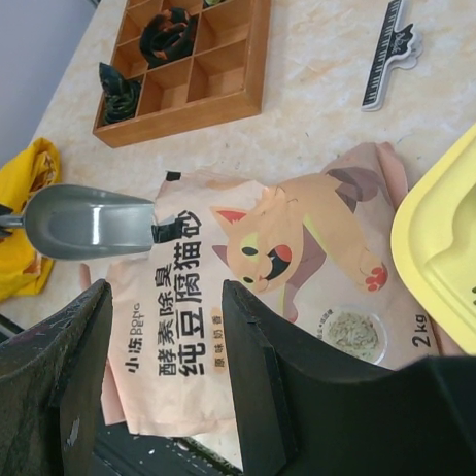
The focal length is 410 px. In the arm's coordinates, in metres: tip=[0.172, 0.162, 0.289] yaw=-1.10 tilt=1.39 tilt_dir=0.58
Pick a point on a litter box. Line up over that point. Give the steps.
Litter box: at (450, 249)
Where the gripper would land: (340, 378)
Error right in the image ≈ 0.104 m
Error up in the image ≈ 0.061 m
Image right, in the arm's axes = (cos(yaw), sin(yaw)) = (cos(-1.10), sin(-1.10)) = (0.454, -0.891)
Image up, in the arm's axes = (-sin(yaw), cos(yaw)) = (0.891, 0.454)
Move = error right × image right + error up × image up = 0.104 × (0.454, -0.891) + 0.061 × (0.891, 0.454) = (0.102, -0.065) m
New position = tip + move = (0.172, 0.162) + (0.102, -0.065) = (0.274, 0.097) m
Distance to move = √(0.102² + (-0.065)²) = 0.121 m
Lined up before the move (within 0.02 m)? 0.121 ≥ 0.02, so no
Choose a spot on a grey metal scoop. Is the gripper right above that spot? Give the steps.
Grey metal scoop: at (70, 223)
Where the gripper would land: (340, 378)
Error right in the image ≈ -0.226 m
Error up in the image ≈ 0.164 m
Image right, in the arm's axes = (cos(yaw), sin(yaw)) = (cos(-1.10), sin(-1.10)) = (0.454, -0.891)
Image up, in the arm's axes = (-sin(yaw), cos(yaw)) = (0.891, 0.454)
Move = error right × image right + error up × image up = -0.226 × (0.454, -0.891) + 0.164 × (0.891, 0.454) = (0.044, 0.276) m
New position = tip + move = (0.172, 0.162) + (0.044, 0.276) = (0.216, 0.438) m
Distance to move = √(0.044² + 0.276²) = 0.279 m
Lined up (within 0.02 m)? 0.279 ≥ 0.02, so no
